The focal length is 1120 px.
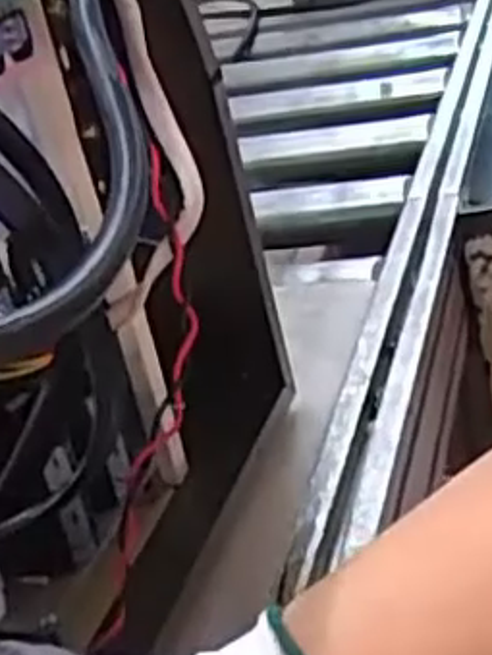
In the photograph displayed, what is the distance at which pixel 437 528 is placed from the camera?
13.38 inches

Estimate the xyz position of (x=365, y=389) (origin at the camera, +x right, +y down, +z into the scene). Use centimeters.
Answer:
(6.4, 3.3, 59.8)

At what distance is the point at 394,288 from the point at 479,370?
7.10 inches

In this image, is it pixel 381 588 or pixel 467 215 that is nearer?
pixel 381 588

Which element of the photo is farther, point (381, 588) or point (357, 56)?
point (357, 56)

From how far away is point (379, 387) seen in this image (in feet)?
2.00

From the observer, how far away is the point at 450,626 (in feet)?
1.05

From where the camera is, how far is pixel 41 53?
0.44m

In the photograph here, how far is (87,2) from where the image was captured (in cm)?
41.1

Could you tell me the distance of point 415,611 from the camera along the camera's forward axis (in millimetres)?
321

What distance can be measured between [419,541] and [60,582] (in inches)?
7.24

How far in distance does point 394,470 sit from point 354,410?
0.186 feet

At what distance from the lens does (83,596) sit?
0.46 m

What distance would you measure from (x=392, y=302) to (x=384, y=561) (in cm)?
34.6

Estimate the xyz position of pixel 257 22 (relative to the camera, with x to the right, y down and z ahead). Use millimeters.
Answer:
(15, -423, 1526)

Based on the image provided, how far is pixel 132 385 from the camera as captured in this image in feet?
1.68

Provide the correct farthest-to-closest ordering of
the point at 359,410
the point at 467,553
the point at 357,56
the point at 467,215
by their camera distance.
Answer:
the point at 357,56
the point at 467,215
the point at 359,410
the point at 467,553

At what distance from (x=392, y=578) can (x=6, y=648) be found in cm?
11.5

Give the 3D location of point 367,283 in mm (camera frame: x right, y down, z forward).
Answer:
(78, -29, 716)

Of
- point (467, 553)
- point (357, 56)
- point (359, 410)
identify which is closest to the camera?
point (467, 553)

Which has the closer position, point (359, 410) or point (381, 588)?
point (381, 588)

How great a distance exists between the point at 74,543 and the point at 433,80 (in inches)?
31.78

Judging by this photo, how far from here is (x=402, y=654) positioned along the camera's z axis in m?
0.32
